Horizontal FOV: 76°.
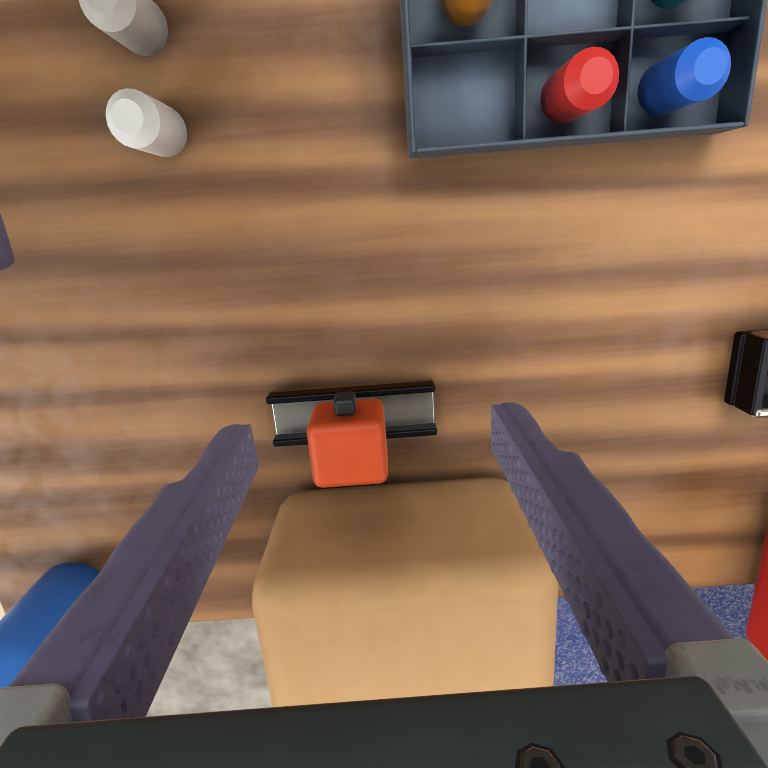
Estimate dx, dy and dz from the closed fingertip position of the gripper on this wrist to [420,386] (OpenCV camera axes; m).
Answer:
(0.031, -0.016, 0.202)

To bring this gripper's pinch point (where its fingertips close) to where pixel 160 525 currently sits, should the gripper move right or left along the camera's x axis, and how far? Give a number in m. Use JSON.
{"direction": "left", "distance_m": 0.047}

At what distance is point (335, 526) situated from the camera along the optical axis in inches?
13.89

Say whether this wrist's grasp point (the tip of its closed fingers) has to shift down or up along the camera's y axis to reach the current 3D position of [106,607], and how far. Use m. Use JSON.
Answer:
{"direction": "down", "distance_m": 0.022}

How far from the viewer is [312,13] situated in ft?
1.019

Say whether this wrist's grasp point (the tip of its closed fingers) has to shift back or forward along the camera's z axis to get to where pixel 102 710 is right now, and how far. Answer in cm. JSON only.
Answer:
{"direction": "back", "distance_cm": 9.3}

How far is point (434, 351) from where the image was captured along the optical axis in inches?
15.06

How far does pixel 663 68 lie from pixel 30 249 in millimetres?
440

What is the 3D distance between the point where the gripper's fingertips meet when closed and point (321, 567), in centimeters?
18.0

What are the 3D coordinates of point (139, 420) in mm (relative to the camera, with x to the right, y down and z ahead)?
(-200, 30, 398)

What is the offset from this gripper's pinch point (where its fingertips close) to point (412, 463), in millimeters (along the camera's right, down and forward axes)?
(28, 50, 246)

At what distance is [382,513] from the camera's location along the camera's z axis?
36.4cm

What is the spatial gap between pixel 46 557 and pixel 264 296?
31.7 cm

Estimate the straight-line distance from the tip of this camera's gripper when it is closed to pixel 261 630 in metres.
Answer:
0.214

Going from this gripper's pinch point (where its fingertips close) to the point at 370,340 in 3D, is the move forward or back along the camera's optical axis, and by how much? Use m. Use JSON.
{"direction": "forward", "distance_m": 0.212}

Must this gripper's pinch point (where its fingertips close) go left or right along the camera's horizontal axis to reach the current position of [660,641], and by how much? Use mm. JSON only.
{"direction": "right", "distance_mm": 45}

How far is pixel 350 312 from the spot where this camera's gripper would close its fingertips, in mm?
218

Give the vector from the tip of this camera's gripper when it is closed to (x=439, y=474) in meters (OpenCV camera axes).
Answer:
(0.051, 0.060, 0.250)

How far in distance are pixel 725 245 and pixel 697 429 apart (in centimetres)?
14.8

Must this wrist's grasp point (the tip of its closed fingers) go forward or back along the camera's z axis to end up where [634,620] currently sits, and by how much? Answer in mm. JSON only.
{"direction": "back", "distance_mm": 91}
